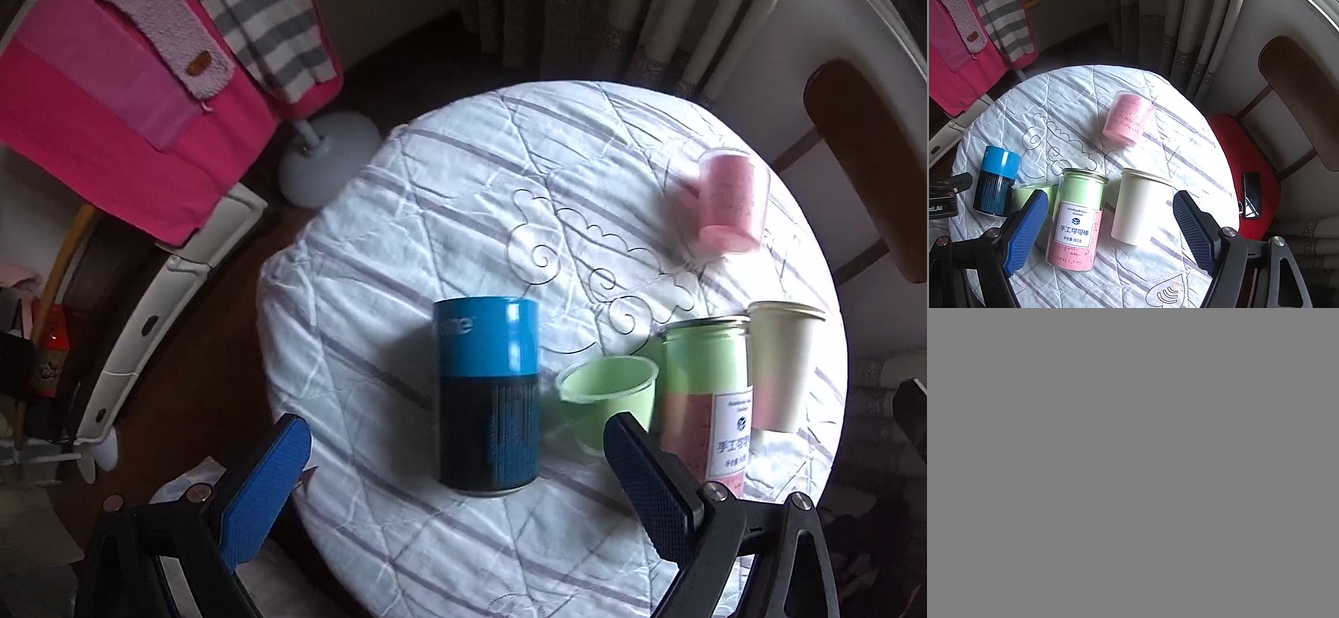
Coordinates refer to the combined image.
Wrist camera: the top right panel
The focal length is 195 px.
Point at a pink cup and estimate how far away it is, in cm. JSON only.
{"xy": [1129, 119], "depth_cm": 26.5}
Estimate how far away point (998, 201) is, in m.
0.24
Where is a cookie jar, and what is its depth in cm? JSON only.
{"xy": [1078, 217], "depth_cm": 21.2}
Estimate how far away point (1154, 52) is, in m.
0.94
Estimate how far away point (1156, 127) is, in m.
0.31
